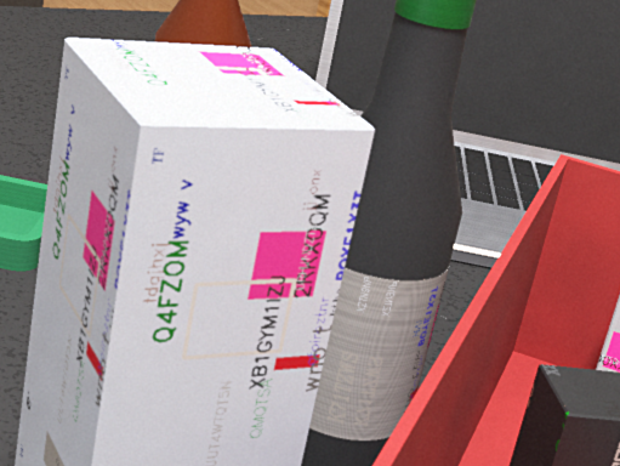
Find how much deeper the spot at pixel (461,228) is than the bottle at pixel (393,242) in this image. Round it.
Answer: 35 cm.
Range to the box at pixel (178,317)? Round it.
Answer: 38 cm.
How far does the spot at pixel (449,205) lie from the point of view of this shot? Round it.
Answer: 51 cm.
